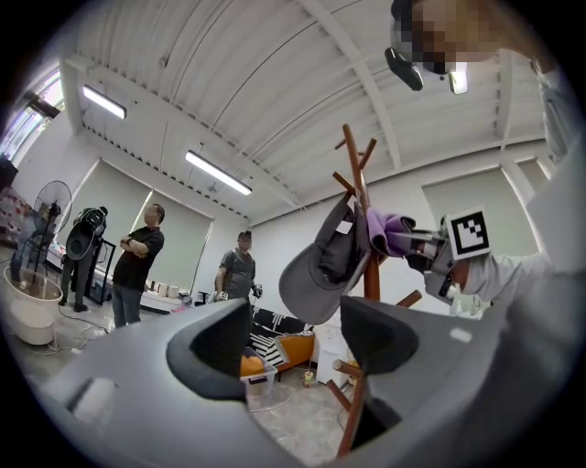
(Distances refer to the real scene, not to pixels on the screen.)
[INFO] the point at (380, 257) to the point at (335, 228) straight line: 12 cm
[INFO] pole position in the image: (370, 273)
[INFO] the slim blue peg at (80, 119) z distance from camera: slim blue peg not found
